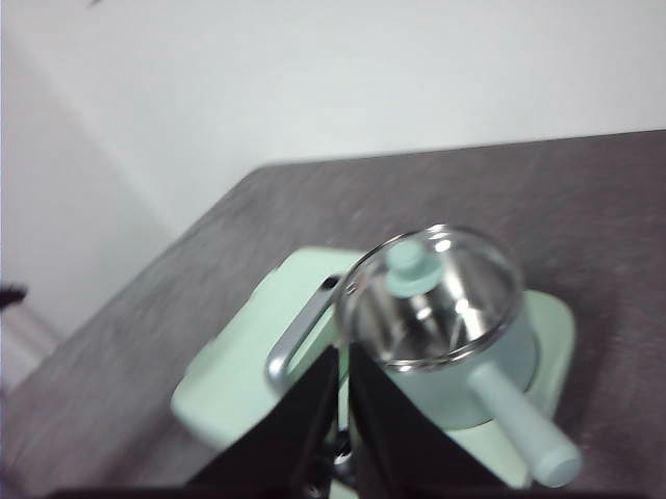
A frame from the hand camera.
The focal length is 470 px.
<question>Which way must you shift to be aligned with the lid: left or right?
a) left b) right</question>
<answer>b</answer>
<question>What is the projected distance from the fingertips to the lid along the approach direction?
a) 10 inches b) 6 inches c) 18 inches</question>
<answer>a</answer>
